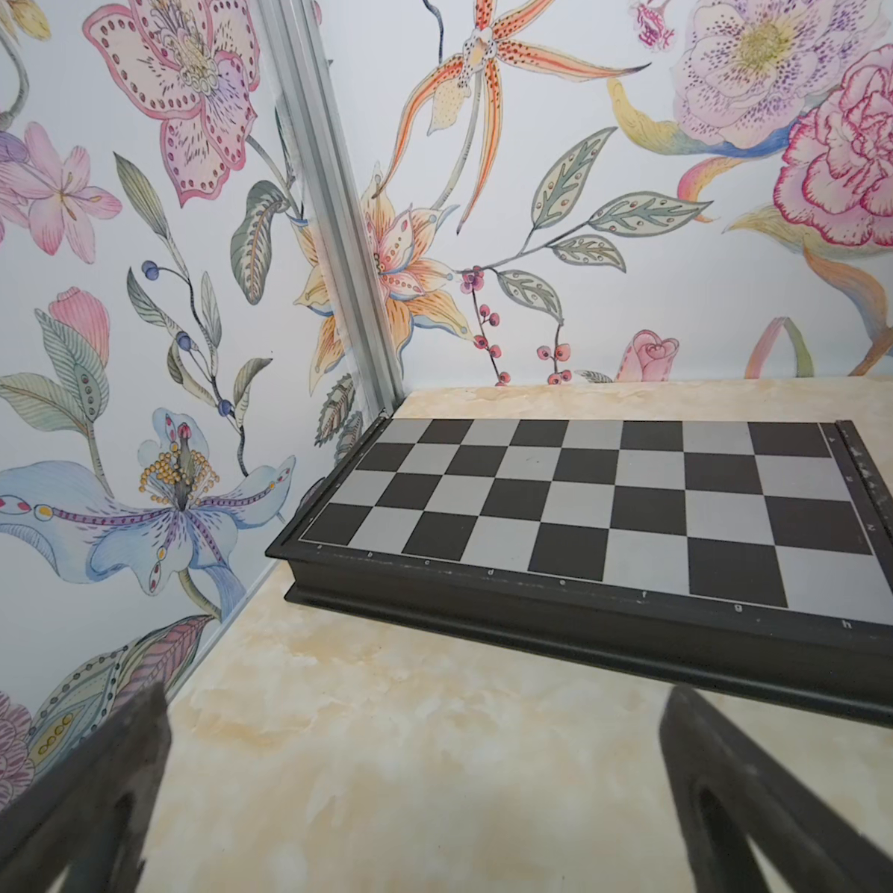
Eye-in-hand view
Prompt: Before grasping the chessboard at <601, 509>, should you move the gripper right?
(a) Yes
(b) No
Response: (a) Yes

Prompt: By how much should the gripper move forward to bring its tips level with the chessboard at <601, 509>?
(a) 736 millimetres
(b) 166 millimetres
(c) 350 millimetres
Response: (b) 166 millimetres

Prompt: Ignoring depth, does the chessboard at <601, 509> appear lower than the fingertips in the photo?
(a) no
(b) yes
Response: (a) no

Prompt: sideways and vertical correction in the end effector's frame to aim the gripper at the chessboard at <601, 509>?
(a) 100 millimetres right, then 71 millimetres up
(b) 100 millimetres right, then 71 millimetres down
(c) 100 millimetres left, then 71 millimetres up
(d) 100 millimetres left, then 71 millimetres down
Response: (b) 100 millimetres right, then 71 millimetres down

